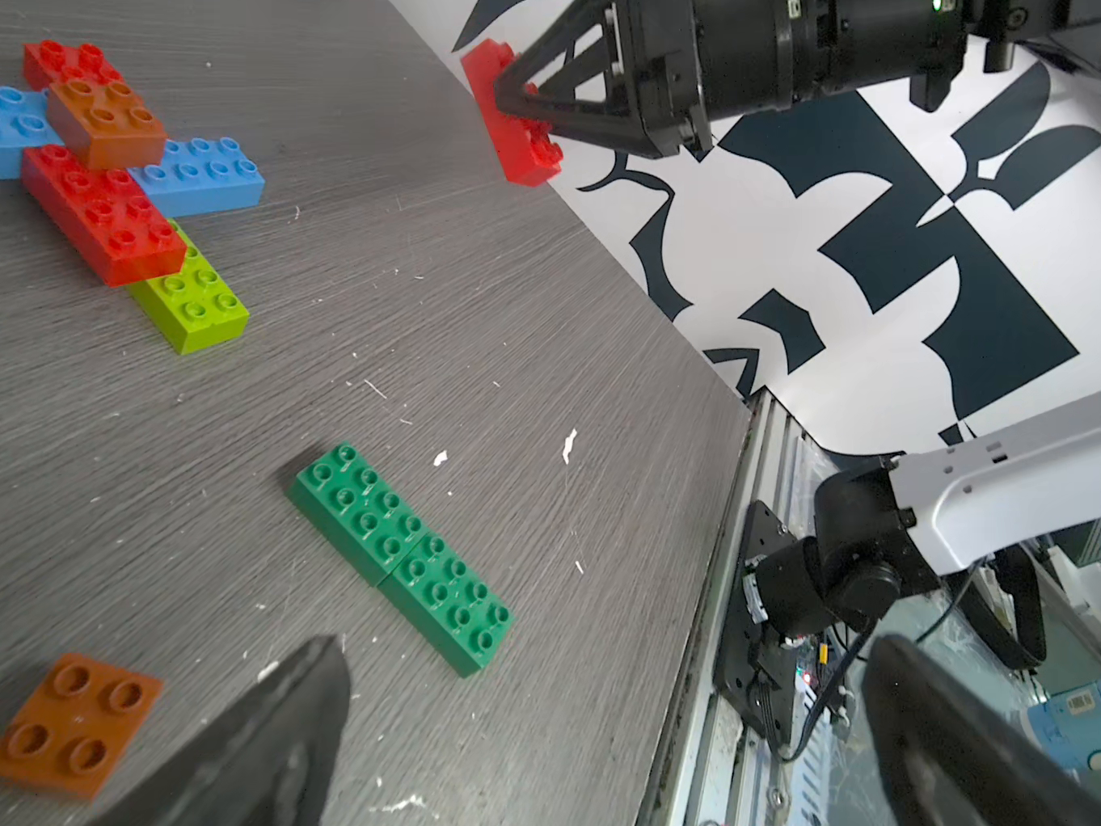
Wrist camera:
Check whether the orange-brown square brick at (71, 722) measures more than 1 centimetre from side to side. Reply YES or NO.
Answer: YES.
